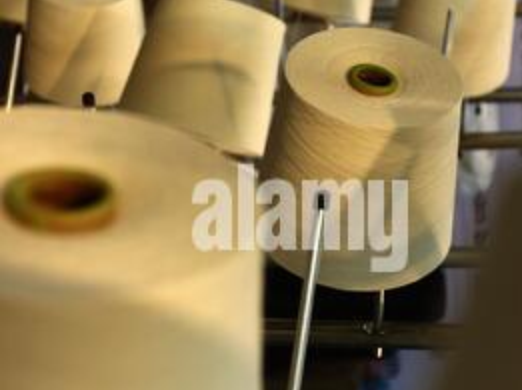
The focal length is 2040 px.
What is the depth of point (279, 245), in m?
1.39
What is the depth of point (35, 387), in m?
0.92
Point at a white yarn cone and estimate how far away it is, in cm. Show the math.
Pixel: (365, 145)
Edges: (365, 31), (371, 289)
Apparent span = sqrt((371 - 365)**2 + (289 - 31)**2) = 258 px
Actual span ~ 17.5 cm
Distance = focal length * actual span / apparent span = 2040 * 17.5 / 258 = 138.4 cm
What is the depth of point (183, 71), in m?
1.58
